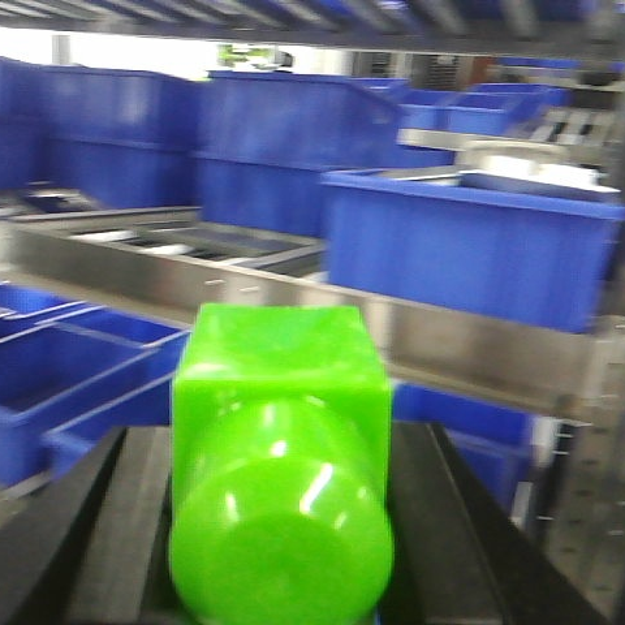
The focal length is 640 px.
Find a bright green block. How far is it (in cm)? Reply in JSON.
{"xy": [283, 455], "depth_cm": 8.6}
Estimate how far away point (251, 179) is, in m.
1.279
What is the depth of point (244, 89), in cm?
124.9
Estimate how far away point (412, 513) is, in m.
0.093
